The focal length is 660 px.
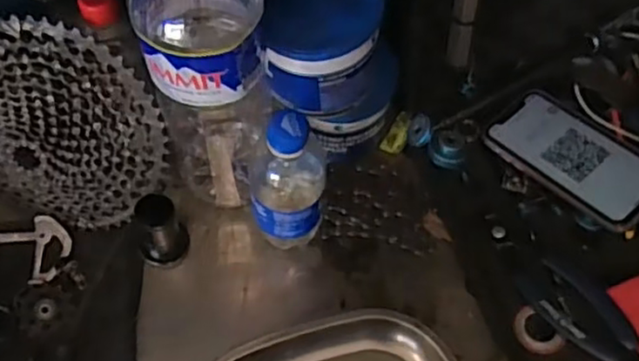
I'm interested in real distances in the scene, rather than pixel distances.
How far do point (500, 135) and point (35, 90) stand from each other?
1.308 feet

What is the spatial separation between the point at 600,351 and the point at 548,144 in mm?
184

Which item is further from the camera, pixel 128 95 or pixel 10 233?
pixel 10 233

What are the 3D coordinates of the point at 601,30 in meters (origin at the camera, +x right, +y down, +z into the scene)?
(0.260, -0.138, 0.618)

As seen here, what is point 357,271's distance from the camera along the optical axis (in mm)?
602

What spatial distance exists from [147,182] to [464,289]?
29.2 centimetres

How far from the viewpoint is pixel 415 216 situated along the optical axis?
0.615 m

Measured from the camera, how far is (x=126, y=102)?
0.528 metres

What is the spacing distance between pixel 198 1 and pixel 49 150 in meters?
0.195

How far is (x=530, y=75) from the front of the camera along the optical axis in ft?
2.098

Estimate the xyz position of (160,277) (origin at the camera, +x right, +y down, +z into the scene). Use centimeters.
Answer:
(-14.2, 8.7, 59.2)

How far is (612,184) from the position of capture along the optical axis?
56.1 cm

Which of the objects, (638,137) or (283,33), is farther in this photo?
(638,137)

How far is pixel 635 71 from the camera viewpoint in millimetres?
610

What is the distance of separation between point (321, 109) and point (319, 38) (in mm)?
70

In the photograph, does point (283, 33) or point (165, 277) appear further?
point (165, 277)

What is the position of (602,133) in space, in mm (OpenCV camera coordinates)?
(250, -41, 593)

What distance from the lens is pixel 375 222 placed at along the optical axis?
0.614m

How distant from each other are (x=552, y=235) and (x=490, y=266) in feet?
0.223

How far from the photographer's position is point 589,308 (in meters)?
0.522

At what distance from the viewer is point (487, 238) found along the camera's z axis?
55.9 cm
